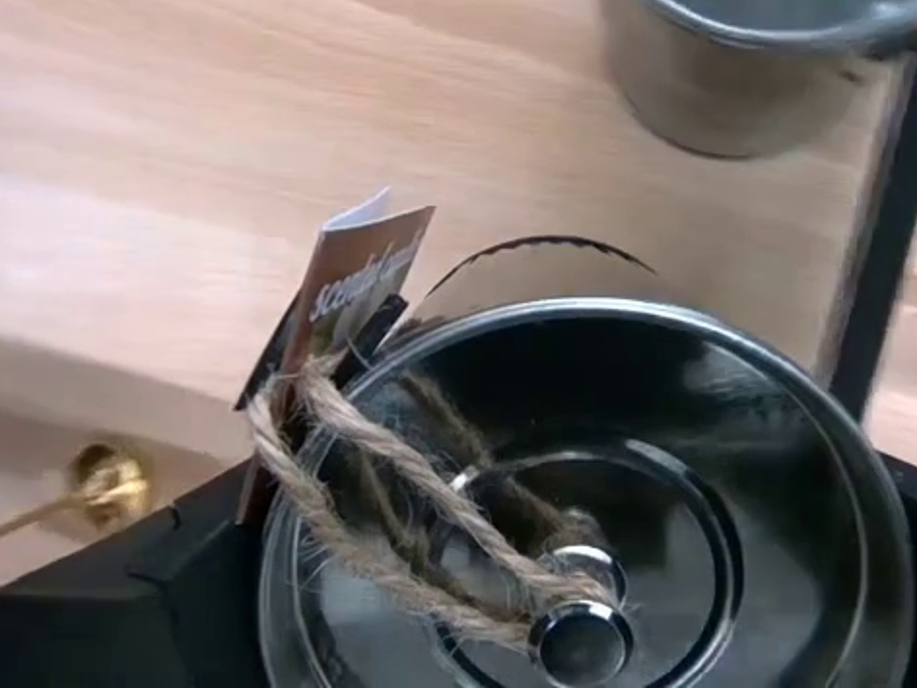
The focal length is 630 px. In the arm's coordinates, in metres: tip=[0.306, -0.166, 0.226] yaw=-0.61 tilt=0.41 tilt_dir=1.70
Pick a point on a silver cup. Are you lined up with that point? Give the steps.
Silver cup: at (577, 496)
Going straight down, the gripper lands at: (574, 448)
Gap right in the image ≈ 0.006 m
Gap up in the image ≈ 0.000 m
Image right, in the arm's axes = (cos(yaw), sin(yaw)) = (cos(-0.61), sin(-0.61)) = (0.820, -0.573)
Image up, in the arm's axes = (-sin(yaw), cos(yaw)) = (0.573, 0.820)
Move = gap right × image right + gap up × image up = 0.006 × (0.820, -0.573) + 0.000 × (0.573, 0.820) = (0.005, -0.003) m
Target = tip + move = (0.306, -0.166) + (0.005, -0.003) = (0.311, -0.169) m
Distance to move = √(0.005² + (-0.003)²) = 0.006 m
Lined up (within 0.02 m)? 0.006 < 0.02, so yes
